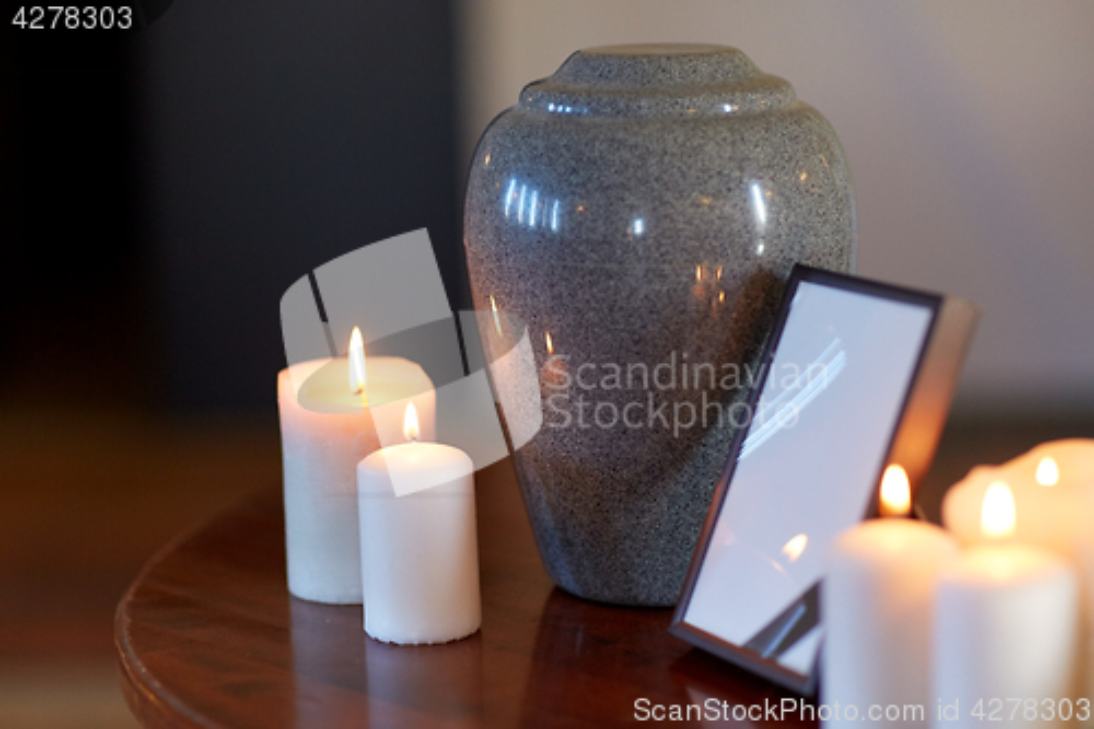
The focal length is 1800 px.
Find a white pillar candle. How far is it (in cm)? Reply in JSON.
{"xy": [335, 460], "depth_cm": 89.8}
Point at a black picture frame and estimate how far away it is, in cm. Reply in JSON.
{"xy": [902, 449], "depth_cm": 75.7}
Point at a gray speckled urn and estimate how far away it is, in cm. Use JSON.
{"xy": [644, 287], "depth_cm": 82.0}
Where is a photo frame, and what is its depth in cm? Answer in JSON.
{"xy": [819, 458], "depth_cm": 78.6}
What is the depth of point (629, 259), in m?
0.82
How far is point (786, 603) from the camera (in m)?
0.78
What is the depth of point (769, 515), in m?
0.80
